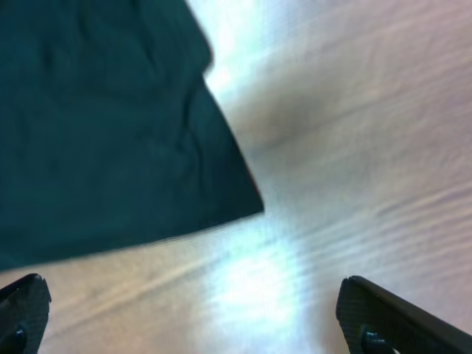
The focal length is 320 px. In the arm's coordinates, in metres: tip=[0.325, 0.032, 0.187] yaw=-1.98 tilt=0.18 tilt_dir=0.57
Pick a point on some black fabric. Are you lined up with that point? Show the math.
Black fabric: pixel (61, 156)
Going straight down, the gripper lands at: (227, 143)
Offset right in the image ≈ -0.161 m
Offset up in the image ≈ -0.022 m
Image right, in the arm's axes = (cos(yaw), sin(yaw)) = (cos(-1.98), sin(-1.98)) = (-0.398, -0.917)
Image up, in the arm's axes = (-sin(yaw), cos(yaw)) = (0.917, -0.398)
Move = offset right · image right + offset up · image up = -0.161 · (-0.398, -0.917) + (-0.022) · (0.917, -0.398) = (0.044, 0.156) m
New position = tip + move = (0.325, 0.032) + (0.044, 0.156) = (0.369, 0.188) m
Length of the move = √(0.044² + 0.156²) = 0.162 m
Lined up (within 0.02 m)? 0.162 ≥ 0.02, so no
